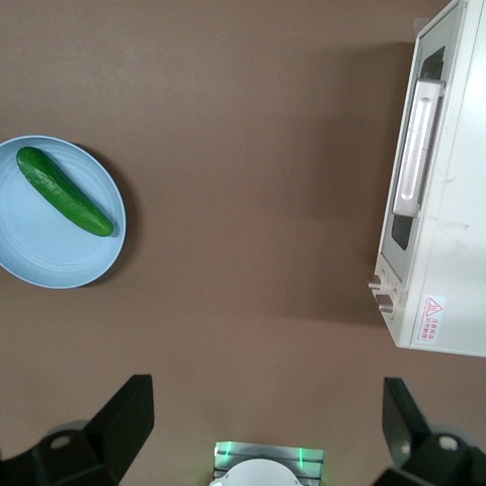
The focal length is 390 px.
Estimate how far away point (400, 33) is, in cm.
53.3
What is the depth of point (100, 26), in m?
0.526
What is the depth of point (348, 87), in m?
0.550
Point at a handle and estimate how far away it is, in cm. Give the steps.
Pixel: (429, 90)
Edges: (403, 214), (430, 80)
Size in pixels = √((430 - 403)² + (214 - 80)²) = 137 px
True size ≈ 13.1 cm
Distance = focal length · true size / size in pixels = 390 · 13.1 / 137 = 37.3 cm
